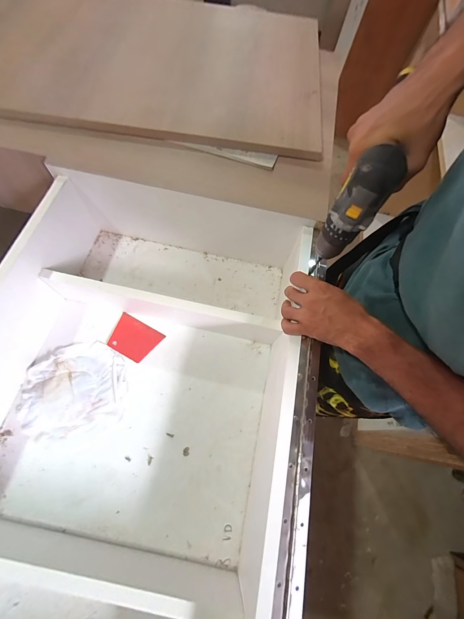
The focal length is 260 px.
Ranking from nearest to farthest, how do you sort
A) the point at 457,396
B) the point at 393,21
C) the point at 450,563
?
the point at 457,396
the point at 450,563
the point at 393,21

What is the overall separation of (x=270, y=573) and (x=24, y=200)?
0.892 meters

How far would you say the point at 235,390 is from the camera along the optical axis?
54.0cm

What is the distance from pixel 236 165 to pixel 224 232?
136 millimetres

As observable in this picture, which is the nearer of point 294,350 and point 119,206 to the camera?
point 294,350

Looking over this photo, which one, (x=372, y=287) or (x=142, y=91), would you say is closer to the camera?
(x=372, y=287)

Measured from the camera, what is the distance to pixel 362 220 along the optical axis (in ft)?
1.032

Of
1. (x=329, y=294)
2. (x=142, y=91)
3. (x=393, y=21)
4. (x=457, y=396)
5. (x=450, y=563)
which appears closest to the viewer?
(x=457, y=396)

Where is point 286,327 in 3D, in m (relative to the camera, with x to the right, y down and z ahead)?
(0.090, 0.030, 0.423)

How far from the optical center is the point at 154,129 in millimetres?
538

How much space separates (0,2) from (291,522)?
51.04 inches

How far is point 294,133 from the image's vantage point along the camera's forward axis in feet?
1.829

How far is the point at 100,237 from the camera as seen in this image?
65.7 centimetres

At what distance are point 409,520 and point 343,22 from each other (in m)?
2.692

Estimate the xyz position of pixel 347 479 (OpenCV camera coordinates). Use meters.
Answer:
(0.449, 0.657, 0.982)

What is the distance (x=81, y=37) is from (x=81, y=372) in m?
0.777

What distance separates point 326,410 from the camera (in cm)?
52.5

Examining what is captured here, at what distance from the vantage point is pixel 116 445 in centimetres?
48.3

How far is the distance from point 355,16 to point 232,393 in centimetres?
240.5

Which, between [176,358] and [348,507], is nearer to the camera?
[176,358]

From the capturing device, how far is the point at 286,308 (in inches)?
17.29

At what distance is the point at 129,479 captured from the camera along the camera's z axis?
1.520ft

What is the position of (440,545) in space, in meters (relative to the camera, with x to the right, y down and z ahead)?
(0.758, 0.860, 0.917)
